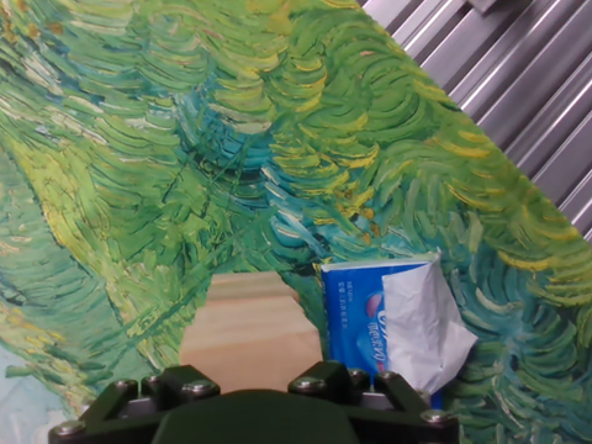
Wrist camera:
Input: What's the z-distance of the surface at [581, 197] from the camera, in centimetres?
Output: About 57.8 centimetres
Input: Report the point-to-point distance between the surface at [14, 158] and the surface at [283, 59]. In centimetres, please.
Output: About 26.7 centimetres
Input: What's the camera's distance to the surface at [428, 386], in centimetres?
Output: About 49.8 centimetres
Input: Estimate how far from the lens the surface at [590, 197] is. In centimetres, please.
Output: About 57.9 centimetres
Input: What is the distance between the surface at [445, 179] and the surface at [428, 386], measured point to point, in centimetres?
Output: About 19.6 centimetres
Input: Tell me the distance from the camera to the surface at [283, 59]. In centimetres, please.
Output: About 53.3 centimetres
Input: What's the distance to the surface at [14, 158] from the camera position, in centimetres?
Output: About 50.0 centimetres
